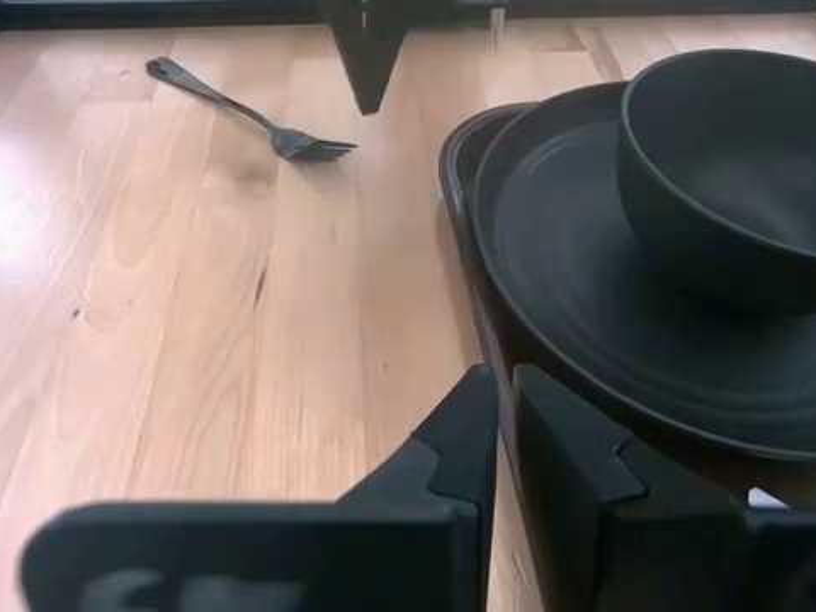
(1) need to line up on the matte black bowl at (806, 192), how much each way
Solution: 16.5 centimetres to the right / 1.1 centimetres up
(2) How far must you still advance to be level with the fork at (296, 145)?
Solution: about 27.3 centimetres
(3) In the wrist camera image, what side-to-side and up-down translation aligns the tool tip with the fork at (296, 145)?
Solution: 11.5 centimetres to the left / 2.7 centimetres up
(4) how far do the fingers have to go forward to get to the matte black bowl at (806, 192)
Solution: about 18.5 centimetres
